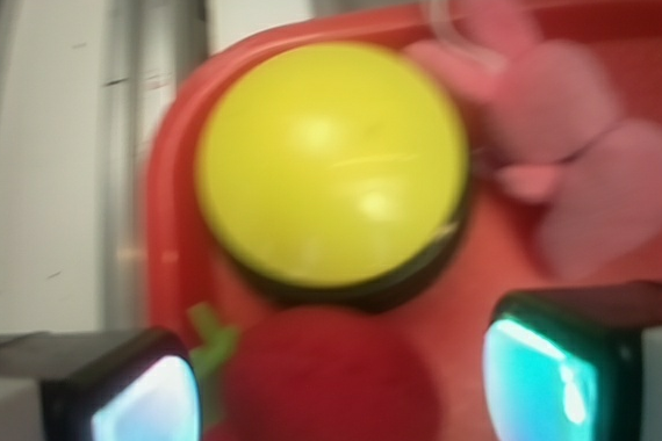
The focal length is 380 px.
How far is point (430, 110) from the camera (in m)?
0.099
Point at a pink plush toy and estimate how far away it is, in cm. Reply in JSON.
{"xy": [610, 174], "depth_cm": 9.3}
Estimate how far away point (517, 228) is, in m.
0.119
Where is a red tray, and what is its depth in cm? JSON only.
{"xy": [659, 34], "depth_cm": 13.2}
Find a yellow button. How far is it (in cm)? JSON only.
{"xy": [331, 157], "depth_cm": 9.5}
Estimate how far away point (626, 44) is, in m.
0.133
